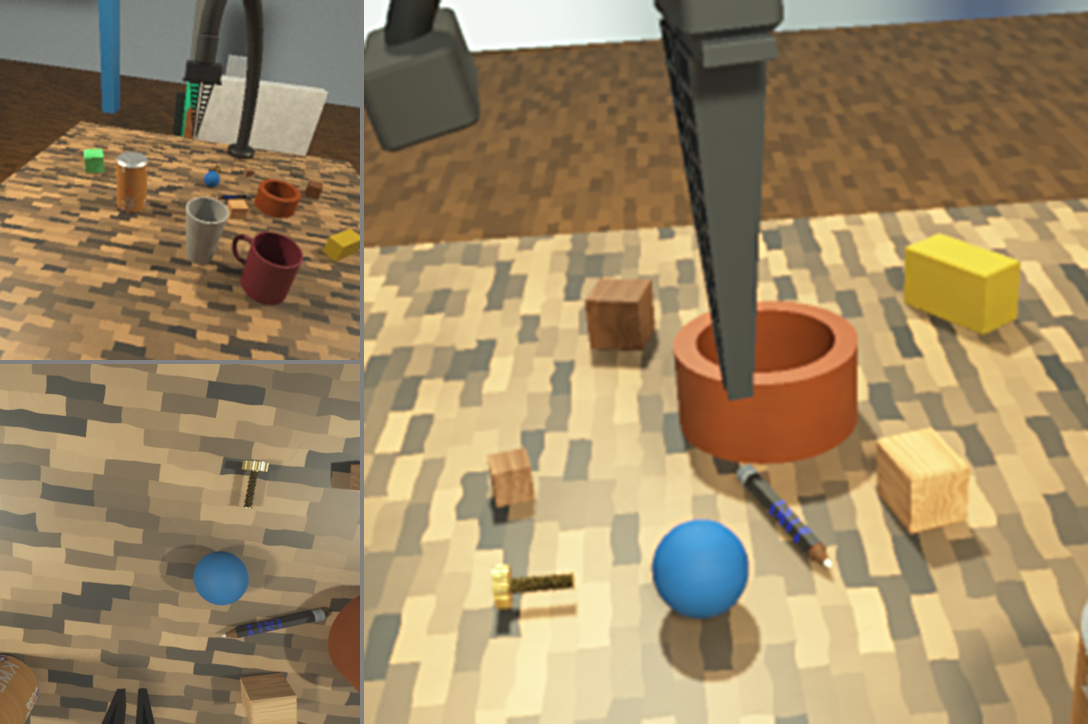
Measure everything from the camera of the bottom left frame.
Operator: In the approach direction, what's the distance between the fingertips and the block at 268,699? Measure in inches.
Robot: That'd be 4.4 inches.
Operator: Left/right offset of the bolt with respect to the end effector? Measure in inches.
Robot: 3.4 inches to the right, more or less.
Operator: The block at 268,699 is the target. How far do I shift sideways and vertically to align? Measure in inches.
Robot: That's 4.2 inches to the right and 3.6 inches down.
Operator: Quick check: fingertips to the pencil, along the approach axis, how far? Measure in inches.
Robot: That'd be 5.2 inches.
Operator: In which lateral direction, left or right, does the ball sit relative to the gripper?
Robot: Right, no doubt.
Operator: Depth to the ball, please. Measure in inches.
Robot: It's roughly 8.4 inches from the lens.
